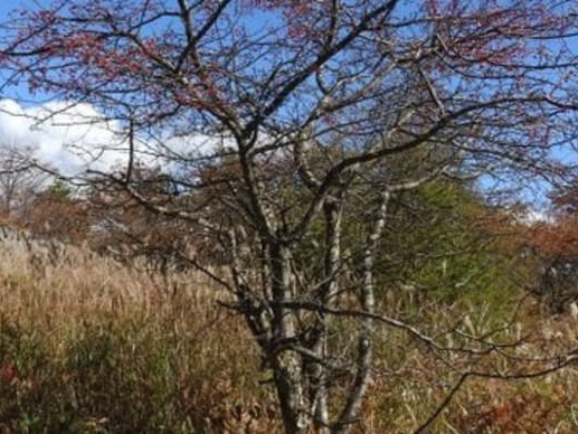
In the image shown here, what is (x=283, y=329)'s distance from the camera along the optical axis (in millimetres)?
2985

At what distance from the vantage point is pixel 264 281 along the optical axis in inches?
118

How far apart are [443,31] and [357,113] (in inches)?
20.0

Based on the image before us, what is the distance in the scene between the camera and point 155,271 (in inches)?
235

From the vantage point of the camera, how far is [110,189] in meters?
3.08

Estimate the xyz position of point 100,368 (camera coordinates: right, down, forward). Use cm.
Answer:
(-105, 84, 442)

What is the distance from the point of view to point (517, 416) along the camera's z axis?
361 centimetres

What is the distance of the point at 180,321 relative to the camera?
16.0 feet

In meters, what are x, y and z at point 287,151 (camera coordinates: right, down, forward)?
(0.00, -0.25, 3.04)

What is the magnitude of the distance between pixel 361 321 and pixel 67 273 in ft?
12.2

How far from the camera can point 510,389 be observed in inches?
174

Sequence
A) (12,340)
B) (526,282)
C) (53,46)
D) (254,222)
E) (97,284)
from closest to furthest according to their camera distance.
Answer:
(53,46), (254,222), (12,340), (97,284), (526,282)

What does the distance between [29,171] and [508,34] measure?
1951 millimetres

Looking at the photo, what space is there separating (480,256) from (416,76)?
167 inches

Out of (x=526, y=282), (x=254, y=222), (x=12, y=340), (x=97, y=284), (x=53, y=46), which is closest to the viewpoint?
(x=53, y=46)

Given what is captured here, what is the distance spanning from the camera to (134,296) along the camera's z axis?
17.3 ft

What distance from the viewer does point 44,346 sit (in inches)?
186

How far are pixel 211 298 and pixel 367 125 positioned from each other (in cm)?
240

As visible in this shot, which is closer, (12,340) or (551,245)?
(12,340)

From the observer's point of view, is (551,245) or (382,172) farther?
(551,245)

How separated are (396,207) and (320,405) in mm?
999

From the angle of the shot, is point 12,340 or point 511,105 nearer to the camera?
point 511,105

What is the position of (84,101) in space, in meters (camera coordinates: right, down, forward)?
(-0.70, -0.39, 2.72)
